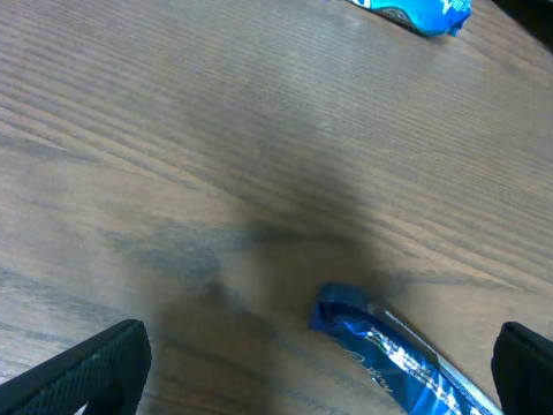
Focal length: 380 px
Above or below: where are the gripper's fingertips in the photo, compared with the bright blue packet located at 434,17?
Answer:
below
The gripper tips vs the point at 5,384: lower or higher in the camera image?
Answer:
higher
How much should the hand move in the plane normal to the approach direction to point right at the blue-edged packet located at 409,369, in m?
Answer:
right: 0.043 m and down: 0.071 m
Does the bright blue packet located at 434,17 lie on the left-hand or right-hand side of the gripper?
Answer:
right
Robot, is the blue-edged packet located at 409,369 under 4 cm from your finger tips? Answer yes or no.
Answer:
no
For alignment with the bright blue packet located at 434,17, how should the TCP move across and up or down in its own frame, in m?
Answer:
right: 0.086 m and up: 0.078 m
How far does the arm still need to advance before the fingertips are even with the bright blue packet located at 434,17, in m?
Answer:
0.236 m
